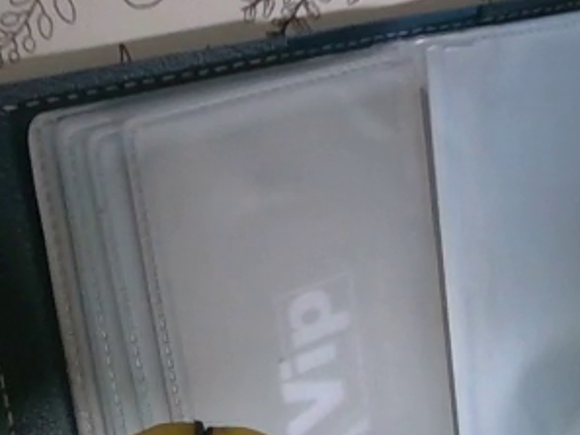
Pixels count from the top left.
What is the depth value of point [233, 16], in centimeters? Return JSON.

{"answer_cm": 12.2}

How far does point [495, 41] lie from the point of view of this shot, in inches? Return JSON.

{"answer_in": 5.7}

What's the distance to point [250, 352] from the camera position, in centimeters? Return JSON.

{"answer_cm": 12.2}

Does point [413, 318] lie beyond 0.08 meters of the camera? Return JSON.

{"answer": true}

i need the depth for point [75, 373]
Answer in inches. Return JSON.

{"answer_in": 4.3}

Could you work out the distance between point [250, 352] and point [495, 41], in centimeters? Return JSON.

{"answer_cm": 7.3}

